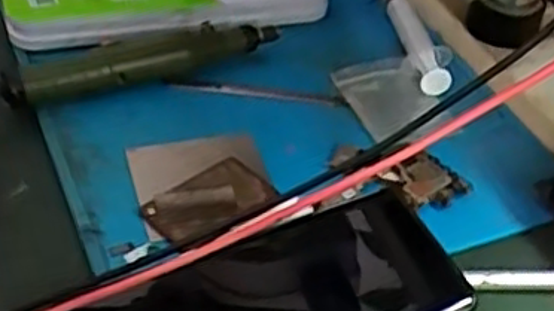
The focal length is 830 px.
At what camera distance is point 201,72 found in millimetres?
481

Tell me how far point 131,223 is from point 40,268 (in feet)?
0.152

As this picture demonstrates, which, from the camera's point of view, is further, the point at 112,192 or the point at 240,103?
the point at 240,103

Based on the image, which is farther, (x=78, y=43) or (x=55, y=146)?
(x=78, y=43)

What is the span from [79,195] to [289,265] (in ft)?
0.591

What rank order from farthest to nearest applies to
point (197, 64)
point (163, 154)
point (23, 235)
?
1. point (197, 64)
2. point (163, 154)
3. point (23, 235)

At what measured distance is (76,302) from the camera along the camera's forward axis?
1.085 feet

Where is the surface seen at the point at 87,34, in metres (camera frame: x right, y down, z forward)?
(-0.110, -0.070, 0.489)

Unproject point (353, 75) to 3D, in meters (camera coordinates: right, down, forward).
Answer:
(0.045, -0.047, 0.490)

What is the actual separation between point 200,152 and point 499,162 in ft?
0.520

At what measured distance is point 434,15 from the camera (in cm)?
51.7

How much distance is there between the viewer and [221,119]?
459mm

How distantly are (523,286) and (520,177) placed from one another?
2.94 inches

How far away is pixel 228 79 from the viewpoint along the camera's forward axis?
488 mm

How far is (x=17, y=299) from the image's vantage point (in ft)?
1.164

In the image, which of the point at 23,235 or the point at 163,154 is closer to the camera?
the point at 23,235

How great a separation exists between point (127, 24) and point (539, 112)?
24.0 centimetres

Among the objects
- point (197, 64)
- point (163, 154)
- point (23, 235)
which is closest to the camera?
point (23, 235)

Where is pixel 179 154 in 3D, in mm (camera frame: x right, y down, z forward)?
(-51, -1, 433)

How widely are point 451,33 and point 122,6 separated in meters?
0.197

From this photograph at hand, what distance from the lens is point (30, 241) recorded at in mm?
384

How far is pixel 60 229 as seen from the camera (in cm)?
39.0

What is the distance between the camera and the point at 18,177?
1.370 ft
